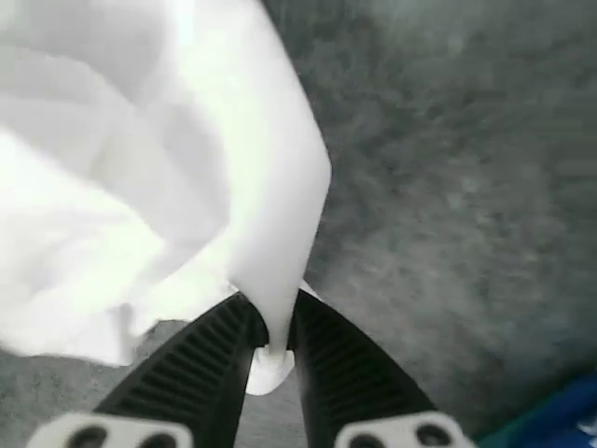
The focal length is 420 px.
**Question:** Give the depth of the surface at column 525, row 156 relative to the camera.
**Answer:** 14.9 centimetres

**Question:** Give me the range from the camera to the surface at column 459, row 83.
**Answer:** 13.7 centimetres

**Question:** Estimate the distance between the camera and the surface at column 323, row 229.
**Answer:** 16.8 centimetres

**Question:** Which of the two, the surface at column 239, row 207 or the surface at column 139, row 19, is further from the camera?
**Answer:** the surface at column 239, row 207

